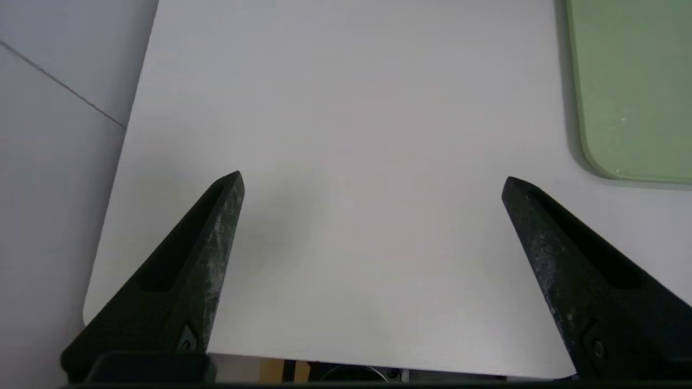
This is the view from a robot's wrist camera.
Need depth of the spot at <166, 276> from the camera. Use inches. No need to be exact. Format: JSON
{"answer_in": 3}
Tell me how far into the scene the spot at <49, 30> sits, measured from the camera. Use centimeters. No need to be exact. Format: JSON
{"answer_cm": 26}
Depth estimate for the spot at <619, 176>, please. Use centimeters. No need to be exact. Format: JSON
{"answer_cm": 31}
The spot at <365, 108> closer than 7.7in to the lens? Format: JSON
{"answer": false}
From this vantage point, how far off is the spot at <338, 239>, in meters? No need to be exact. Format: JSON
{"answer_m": 0.30}
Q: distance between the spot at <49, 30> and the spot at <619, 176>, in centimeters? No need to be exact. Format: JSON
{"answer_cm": 48}
